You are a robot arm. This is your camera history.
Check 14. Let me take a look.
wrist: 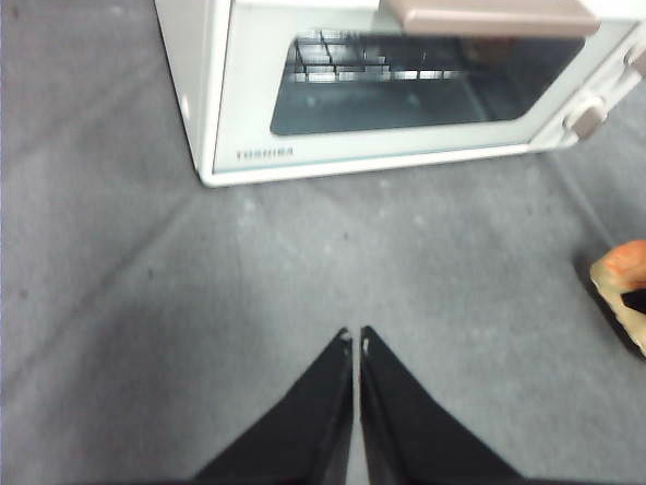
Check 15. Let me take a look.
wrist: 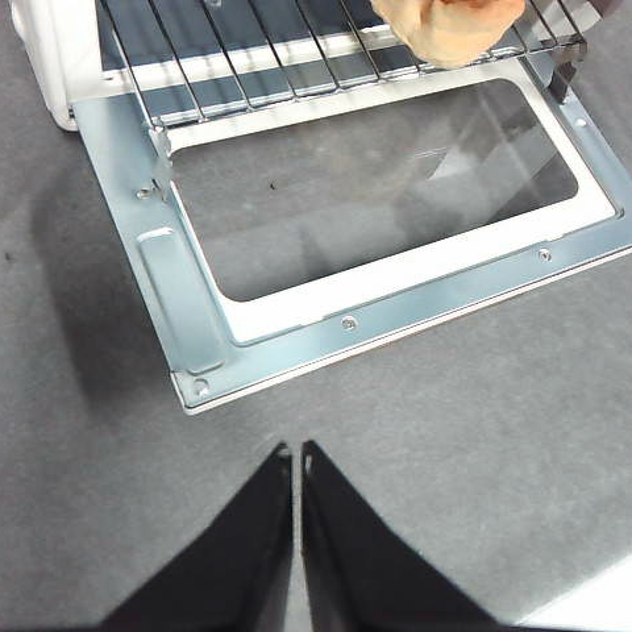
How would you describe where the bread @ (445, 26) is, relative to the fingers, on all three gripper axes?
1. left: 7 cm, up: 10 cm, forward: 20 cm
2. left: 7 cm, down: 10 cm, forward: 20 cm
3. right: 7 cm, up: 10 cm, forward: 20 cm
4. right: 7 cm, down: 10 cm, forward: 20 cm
3.
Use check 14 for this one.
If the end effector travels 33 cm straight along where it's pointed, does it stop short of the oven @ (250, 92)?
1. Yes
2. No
2.
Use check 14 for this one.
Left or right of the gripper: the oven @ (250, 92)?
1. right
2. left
2.
